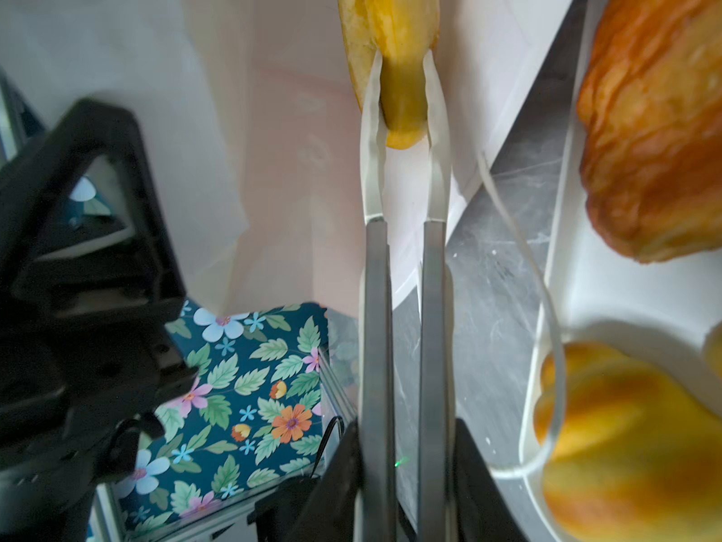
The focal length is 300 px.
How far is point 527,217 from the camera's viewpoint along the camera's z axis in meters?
0.159

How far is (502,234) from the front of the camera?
6.99 inches

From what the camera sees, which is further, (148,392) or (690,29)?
(148,392)

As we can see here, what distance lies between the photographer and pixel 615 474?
0.291 ft

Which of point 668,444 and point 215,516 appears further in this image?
point 215,516

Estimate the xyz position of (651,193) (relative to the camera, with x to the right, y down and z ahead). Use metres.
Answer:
(0.084, -0.021, 0.076)

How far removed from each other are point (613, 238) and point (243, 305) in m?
0.182

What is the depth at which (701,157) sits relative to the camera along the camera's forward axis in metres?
0.063

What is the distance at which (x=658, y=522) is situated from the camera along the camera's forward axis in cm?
7.9

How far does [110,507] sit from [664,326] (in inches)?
33.09

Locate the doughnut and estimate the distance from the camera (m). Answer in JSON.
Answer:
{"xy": [396, 42], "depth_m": 0.120}

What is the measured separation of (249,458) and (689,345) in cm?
80.6

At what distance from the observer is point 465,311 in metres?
0.219

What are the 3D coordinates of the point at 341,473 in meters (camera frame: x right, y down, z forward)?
(-0.004, 0.041, 0.068)

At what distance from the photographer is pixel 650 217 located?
0.254 feet

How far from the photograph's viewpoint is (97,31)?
90 millimetres

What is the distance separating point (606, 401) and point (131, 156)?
18.3 cm
